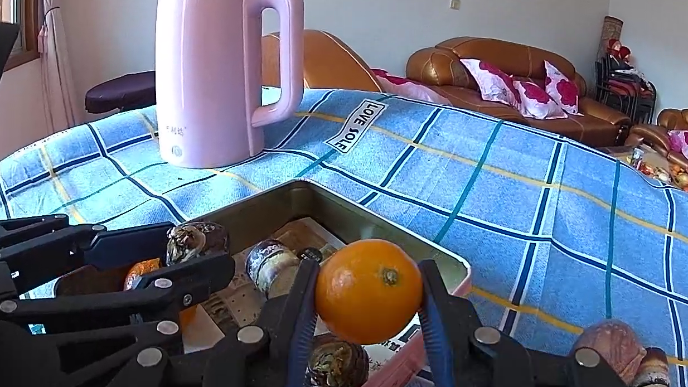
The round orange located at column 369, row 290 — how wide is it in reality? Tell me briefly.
0.033 m wide.
